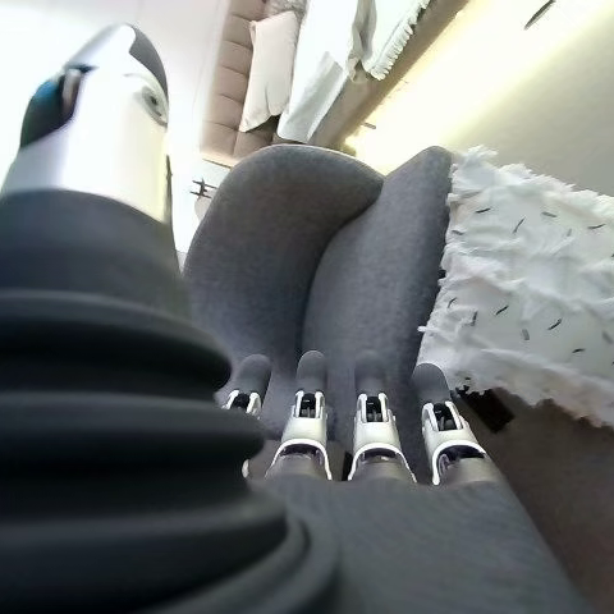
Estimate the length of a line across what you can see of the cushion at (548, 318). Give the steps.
Real size ≈ 35.5 cm
Edge pixels: (528, 403), (580, 191)
Size in the image = sqrt((580 - 528)^2 + (403 - 191)^2) = 218 px
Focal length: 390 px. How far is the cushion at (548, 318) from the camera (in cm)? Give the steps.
Depth = focal length * real size / size in the image = 390 * 35.5 / 218 = 63.5 cm
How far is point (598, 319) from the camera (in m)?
0.61
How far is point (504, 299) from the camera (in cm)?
60.4
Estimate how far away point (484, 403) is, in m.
0.96
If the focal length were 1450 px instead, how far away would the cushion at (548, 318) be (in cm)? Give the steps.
Depth = focal length * real size / size in the image = 1450 * 35.5 / 218 = 236.1 cm
